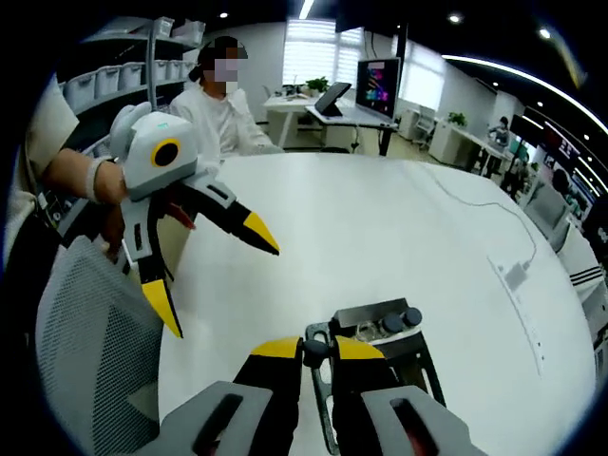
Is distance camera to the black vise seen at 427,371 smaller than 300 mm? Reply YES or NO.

YES

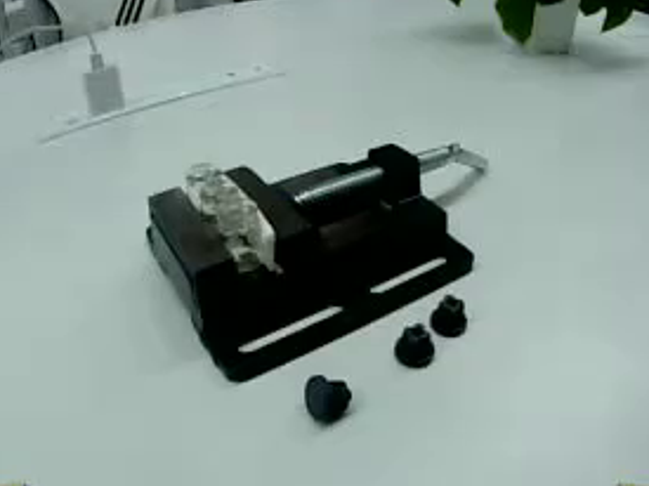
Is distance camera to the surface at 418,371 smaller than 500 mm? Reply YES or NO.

YES

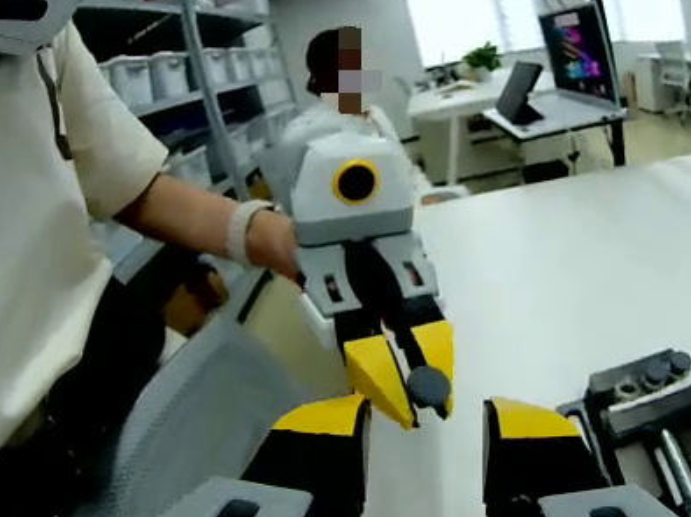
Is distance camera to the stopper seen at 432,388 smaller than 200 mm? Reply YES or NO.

YES

